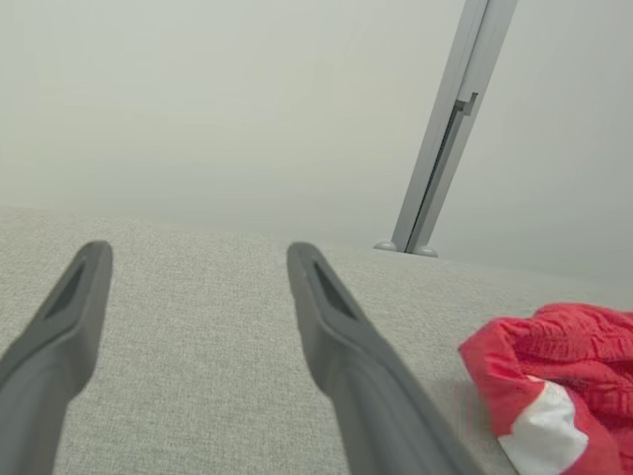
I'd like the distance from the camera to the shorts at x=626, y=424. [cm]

30.3

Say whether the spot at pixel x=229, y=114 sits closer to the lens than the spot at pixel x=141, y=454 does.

No.

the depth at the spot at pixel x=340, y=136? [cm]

75.0

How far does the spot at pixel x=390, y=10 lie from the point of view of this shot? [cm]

67.3

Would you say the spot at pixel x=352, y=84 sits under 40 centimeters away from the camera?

No.

